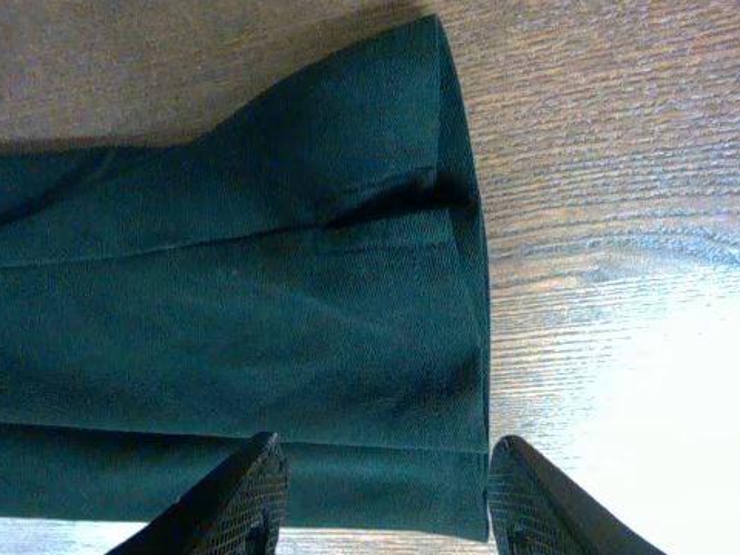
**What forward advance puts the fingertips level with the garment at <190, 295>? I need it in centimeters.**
10.7

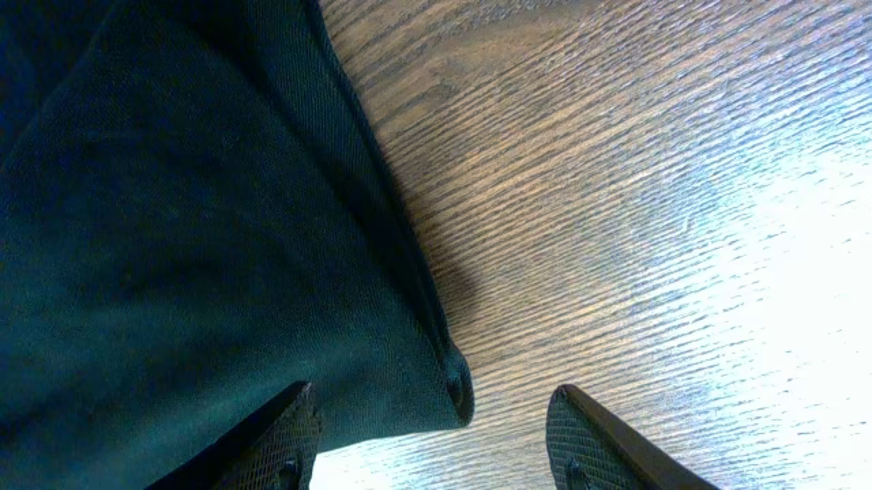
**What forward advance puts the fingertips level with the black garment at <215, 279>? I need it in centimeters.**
5.8

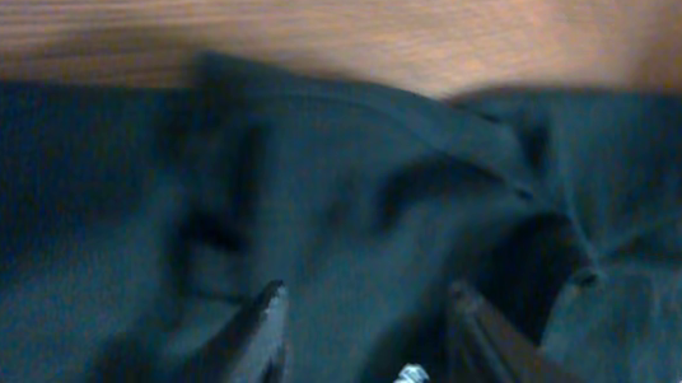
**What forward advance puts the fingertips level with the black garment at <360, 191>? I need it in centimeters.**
9.1

